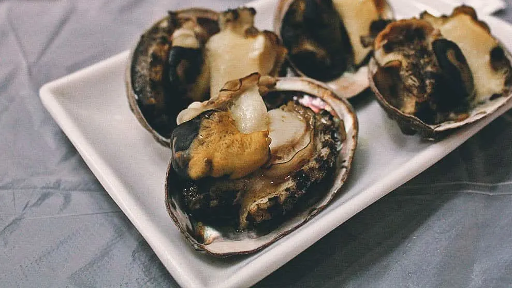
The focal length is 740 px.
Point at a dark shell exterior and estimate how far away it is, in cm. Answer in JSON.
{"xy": [253, 239], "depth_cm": 26.2}
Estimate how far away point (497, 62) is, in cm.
30.2
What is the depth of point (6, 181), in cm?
30.1
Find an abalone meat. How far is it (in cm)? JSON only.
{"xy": [257, 160], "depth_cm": 26.3}
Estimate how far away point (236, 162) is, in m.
0.260
